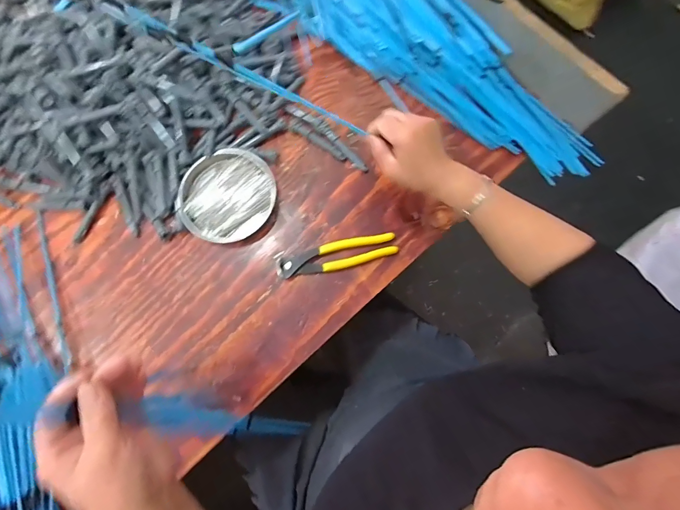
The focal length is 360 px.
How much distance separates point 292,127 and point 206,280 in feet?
0.847

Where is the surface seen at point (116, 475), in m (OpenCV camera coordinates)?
(-0.153, 0.150, 0.245)

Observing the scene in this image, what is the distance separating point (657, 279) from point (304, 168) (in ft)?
2.863

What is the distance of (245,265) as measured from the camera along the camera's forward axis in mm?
515

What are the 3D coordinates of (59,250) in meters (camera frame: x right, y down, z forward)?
(-0.408, -0.006, 0.521)

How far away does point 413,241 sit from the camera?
0.505 meters

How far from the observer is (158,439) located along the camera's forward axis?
1.005 ft

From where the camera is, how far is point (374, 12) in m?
0.536

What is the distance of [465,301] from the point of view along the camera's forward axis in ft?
4.050

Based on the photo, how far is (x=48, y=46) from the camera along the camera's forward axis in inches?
19.95

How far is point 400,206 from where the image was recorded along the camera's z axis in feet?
1.735

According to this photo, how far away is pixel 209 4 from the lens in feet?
1.778

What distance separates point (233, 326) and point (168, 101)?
13.11 inches

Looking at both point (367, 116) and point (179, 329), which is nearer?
point (179, 329)

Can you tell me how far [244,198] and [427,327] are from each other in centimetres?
38.7

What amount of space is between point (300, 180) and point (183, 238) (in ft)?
0.640

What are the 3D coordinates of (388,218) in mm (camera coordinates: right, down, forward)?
(71, -53, 525)

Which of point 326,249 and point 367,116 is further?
point 367,116

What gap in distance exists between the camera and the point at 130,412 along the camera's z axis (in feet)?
0.971

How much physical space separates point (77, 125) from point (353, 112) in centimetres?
39.5
